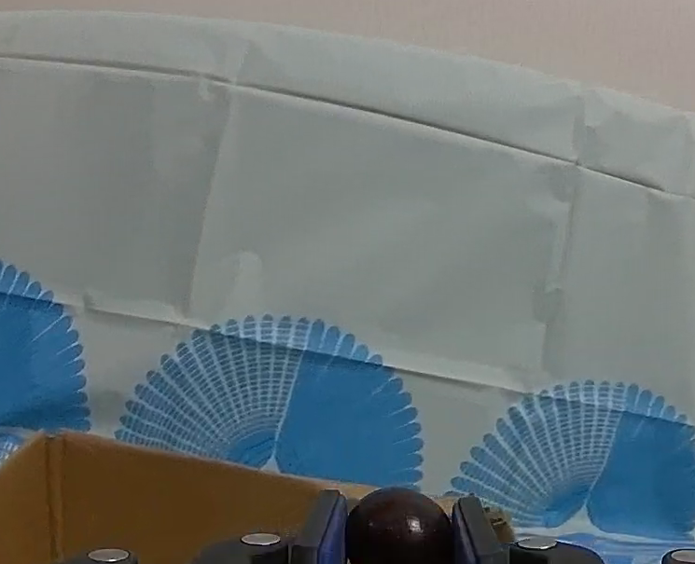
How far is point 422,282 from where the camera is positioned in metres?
0.613

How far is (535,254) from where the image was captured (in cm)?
62.2

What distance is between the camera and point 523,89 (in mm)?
635

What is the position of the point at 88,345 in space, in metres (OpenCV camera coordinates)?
(-0.229, 0.052, 0.584)

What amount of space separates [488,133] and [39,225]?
415 mm

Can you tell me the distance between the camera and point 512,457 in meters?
0.611

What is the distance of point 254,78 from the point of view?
0.611 metres

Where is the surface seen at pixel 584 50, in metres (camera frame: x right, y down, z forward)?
(0.274, -0.280, 0.763)

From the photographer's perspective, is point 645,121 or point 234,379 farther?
point 645,121

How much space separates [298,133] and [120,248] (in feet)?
0.607

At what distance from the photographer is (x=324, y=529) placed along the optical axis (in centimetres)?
11.2

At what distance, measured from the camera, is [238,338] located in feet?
1.939

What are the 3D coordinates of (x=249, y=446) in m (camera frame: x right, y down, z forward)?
(-0.087, 0.142, 0.595)

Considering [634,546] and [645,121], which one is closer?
[634,546]

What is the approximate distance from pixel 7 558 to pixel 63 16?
50.7 centimetres

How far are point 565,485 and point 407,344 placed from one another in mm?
203

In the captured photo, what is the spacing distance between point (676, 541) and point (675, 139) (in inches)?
16.05

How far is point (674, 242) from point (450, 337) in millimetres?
246

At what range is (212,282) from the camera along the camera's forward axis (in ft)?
1.958

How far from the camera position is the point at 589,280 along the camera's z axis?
623mm
